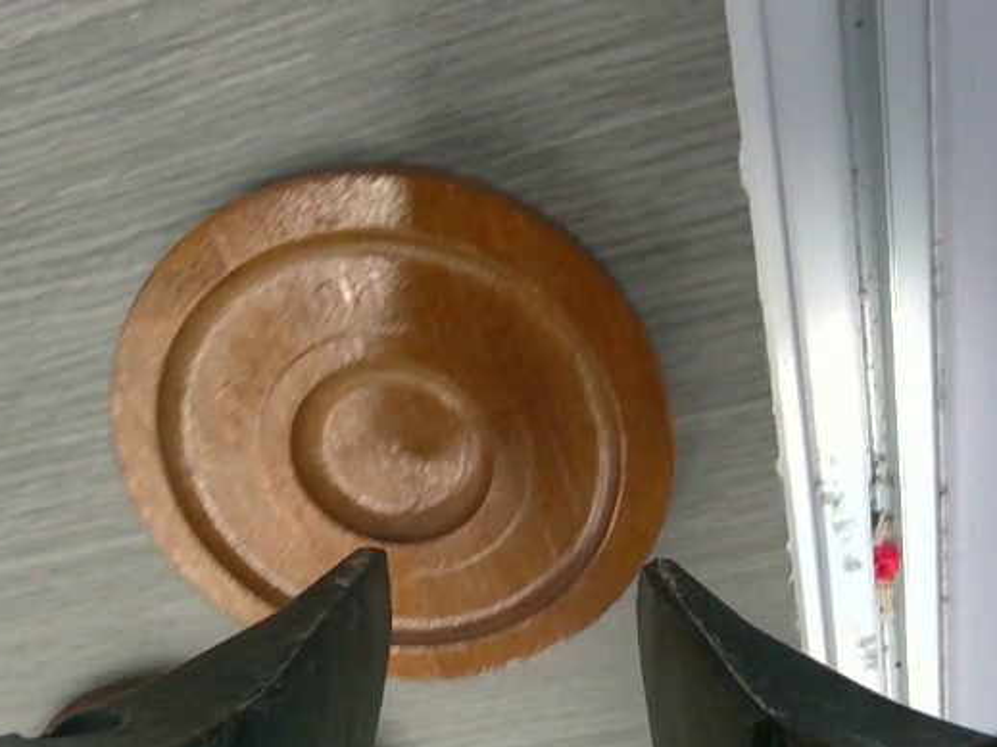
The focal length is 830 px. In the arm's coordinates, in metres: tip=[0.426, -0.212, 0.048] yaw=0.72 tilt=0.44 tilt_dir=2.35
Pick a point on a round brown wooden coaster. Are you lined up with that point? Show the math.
Round brown wooden coaster: at (387, 379)
Going straight down, the gripper lands at: (516, 513)
Error right in the image: about -0.025 m
Error up in the image: about 0.028 m
Image right, in the arm's axes = (cos(yaw), sin(yaw)) = (cos(0.72), sin(0.72)) = (0.752, 0.659)
Image up, in the arm's axes = (-sin(yaw), cos(yaw)) = (-0.659, 0.752)
Move = error right * image right + error up * image up = -0.025 * (0.752, 0.659) + 0.028 * (-0.659, 0.752) = (-0.037, 0.005) m
Goal = tip + move = (0.426, -0.212) + (-0.037, 0.005) = (0.389, -0.207) m
Length of the move = sqrt((-0.037)^2 + 0.005^2) = 0.037 m
Lined up (within 0.02 m)? 0.037 >= 0.02, so no
